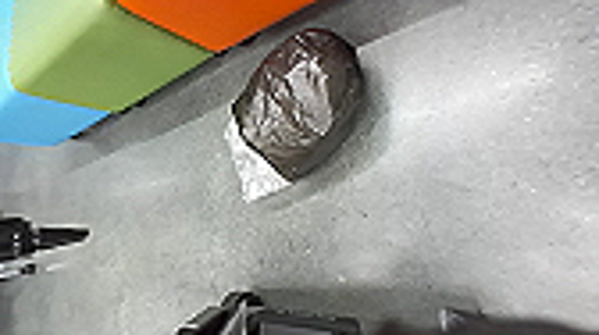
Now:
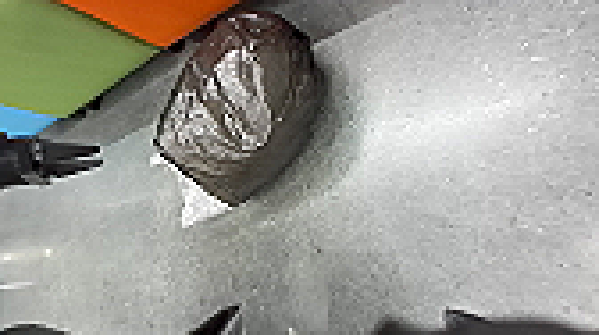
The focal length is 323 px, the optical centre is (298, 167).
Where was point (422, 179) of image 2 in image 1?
[445, 157]
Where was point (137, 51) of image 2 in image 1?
[194, 56]
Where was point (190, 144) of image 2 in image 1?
[269, 135]
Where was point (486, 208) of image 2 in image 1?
[495, 176]
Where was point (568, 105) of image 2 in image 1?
[554, 100]
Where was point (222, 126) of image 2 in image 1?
[294, 121]
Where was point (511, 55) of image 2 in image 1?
[513, 63]
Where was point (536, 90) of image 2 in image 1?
[531, 90]
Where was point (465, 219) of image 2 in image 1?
[479, 185]
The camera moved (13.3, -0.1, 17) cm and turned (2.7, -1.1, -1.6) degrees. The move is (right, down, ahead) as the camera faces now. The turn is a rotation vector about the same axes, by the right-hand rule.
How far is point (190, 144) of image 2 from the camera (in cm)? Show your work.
In image 1: (269, 135)
Lens distortion: small
Without the rotation = (269, 135) rotated by (-2.7, 1.1, 1.6) degrees = (276, 150)
Disparity in x = 276 - 190 = 86 px
Pixels from centre = 276 - 298 = -22 px
Depth = (focal length × move right - pixels from centre × move ahead) / disparity = (323 × 13.3 - (-22) × 17) / 86 = (4295.9 - (-374)) / 86 = 4669.9 / 86 = 54.3 cm
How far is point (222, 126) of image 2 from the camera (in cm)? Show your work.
In image 1: (294, 121)
Lens distortion: small
Without the rotation = (294, 121) rotated by (-2.7, 1.1, 1.6) degrees = (301, 136)
Disparity in x = 301 - 222 = 79 px
Pixels from centre = 301 - 298 = 3 px
Depth = (focal length × move right - pixels from centre × move ahead) / disparity = (323 × 13.3 - 3 × 17) / 79 = (4295.9 - 51) / 79 = 4244.9 / 79 = 53.7 cm
